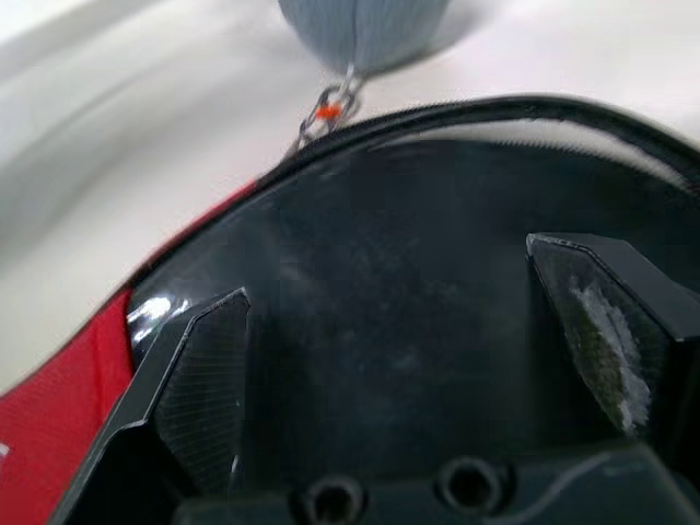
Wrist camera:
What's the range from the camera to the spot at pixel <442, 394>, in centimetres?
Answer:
9.1
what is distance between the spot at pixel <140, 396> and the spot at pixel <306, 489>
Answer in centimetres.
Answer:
2.8
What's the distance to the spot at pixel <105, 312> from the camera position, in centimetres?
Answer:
10.8
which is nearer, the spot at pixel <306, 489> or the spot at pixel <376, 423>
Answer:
spot at pixel <306, 489>
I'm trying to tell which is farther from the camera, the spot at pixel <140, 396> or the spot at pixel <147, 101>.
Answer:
spot at pixel <147, 101>
